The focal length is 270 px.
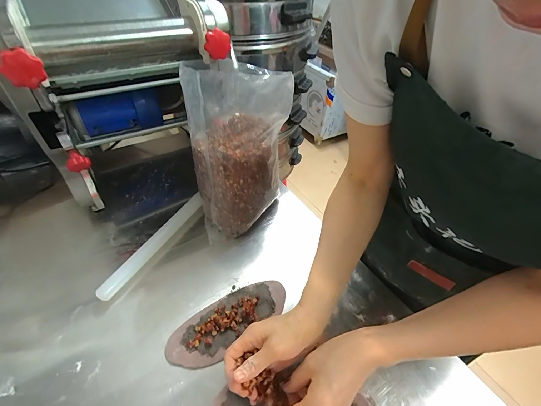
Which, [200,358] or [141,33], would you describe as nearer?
[200,358]

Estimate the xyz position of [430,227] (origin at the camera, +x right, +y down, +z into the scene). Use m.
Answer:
(0.200, 0.031, 0.341)

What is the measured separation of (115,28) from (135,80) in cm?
7.7

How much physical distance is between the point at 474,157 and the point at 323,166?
1851 mm

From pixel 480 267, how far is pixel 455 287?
0.190ft

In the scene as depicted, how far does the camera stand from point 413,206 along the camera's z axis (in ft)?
1.126

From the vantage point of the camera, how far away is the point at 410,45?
0.229 metres

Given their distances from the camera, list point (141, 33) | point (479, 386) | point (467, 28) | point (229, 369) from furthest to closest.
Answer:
point (479, 386) > point (141, 33) > point (229, 369) > point (467, 28)

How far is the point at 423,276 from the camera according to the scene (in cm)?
42.8

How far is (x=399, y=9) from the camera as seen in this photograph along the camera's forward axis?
227 mm

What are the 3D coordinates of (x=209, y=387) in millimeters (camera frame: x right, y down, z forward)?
(-84, 252, 373)

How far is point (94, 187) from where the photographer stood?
1.786 feet

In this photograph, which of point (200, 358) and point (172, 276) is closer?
point (200, 358)

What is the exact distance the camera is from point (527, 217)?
0.217 metres

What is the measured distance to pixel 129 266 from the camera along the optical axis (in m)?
0.472

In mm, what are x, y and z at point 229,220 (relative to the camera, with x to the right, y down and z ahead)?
(-80, 34, 533)

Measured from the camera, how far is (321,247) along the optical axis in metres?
0.389

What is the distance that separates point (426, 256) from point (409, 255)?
0.088ft

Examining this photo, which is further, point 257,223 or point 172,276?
point 172,276

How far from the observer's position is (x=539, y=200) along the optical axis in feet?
0.658

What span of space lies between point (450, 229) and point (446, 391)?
1.545ft

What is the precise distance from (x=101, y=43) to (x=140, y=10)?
1.130 ft

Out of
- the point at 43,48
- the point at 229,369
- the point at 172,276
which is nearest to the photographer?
the point at 229,369
